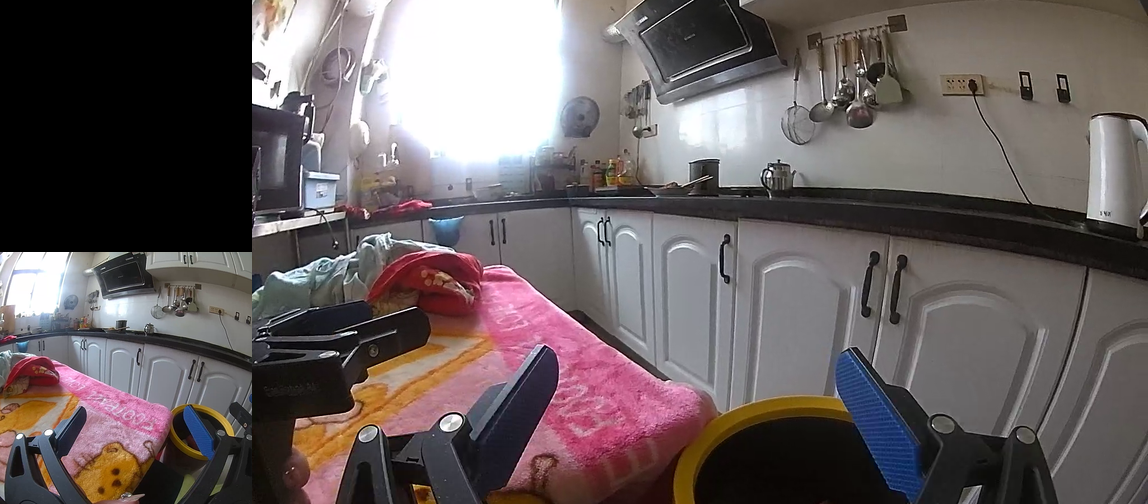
The distance from the camera to the blanket-covered worktop at (114, 416) is 30.7 cm.
The distance from the camera to the spot at pixel (167, 369) is 77.5 cm.
The distance from the camera to the spot at pixel (190, 314) is 100.1 cm.
The distance from the camera to the spot at pixel (79, 415) is 9.9 cm.
The distance from the camera to the spot at pixel (101, 378) is 126.0 cm.
The distance from the camera to the spot at pixel (84, 292) is 187.4 cm.
Relative to the camera, the spot at pixel (52, 434) sits at a depth of 6.7 cm.
The distance from the camera to the spot at pixel (109, 325) is 174.1 cm.
